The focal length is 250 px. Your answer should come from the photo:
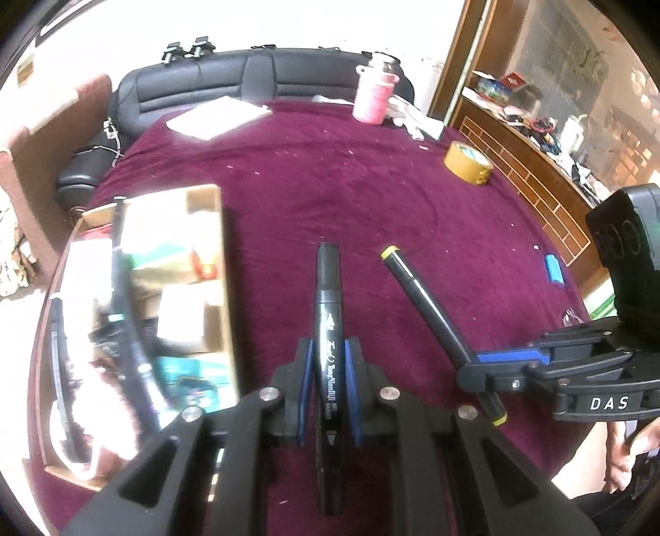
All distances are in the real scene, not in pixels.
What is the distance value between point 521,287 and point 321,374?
1.156ft

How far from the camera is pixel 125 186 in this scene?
28.4cm

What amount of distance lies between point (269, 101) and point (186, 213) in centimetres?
50.9

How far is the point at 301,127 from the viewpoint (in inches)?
18.02

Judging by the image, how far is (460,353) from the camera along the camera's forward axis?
13.5cm

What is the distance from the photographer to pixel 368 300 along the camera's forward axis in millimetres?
246

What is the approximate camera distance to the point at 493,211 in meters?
0.404

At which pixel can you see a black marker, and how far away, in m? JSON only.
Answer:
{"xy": [329, 305], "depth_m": 0.120}

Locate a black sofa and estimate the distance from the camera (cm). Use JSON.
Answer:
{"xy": [248, 83], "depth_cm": 100.6}

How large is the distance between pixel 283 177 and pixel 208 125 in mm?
262

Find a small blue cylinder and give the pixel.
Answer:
(554, 270)

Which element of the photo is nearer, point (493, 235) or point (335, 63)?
point (493, 235)

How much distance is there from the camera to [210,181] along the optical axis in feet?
1.040

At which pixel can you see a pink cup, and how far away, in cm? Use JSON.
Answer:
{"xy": [373, 101], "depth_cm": 47.9}

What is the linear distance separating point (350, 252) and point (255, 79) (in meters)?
1.332

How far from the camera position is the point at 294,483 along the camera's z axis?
0.140m

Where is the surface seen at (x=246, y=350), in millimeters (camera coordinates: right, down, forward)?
(-69, 61, 197)

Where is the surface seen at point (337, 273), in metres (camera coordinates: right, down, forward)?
(0.004, -0.002, 0.131)

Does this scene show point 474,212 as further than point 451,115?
No

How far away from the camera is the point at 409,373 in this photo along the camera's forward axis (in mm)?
207

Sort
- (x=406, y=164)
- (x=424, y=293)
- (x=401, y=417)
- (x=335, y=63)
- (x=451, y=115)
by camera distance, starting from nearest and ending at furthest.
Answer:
1. (x=401, y=417)
2. (x=424, y=293)
3. (x=406, y=164)
4. (x=335, y=63)
5. (x=451, y=115)
